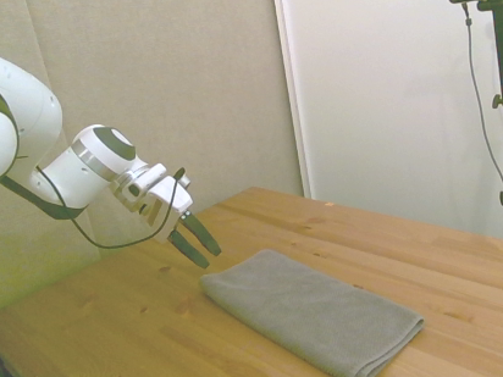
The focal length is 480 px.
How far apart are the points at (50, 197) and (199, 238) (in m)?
0.259
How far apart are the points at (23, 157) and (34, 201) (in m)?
0.134
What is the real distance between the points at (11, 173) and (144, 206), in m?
0.268
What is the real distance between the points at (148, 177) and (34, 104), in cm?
28.2
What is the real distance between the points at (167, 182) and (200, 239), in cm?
12.4
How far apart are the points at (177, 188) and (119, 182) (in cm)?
12.3
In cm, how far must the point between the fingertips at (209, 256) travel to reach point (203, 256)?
4.2
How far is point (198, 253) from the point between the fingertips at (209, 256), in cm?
4.6
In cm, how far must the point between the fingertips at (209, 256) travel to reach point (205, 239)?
5.8
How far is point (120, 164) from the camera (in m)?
0.851
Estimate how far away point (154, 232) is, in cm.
98.7
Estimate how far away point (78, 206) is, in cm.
84.0
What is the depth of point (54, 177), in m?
0.813
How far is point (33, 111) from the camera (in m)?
0.628
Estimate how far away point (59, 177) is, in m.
0.813
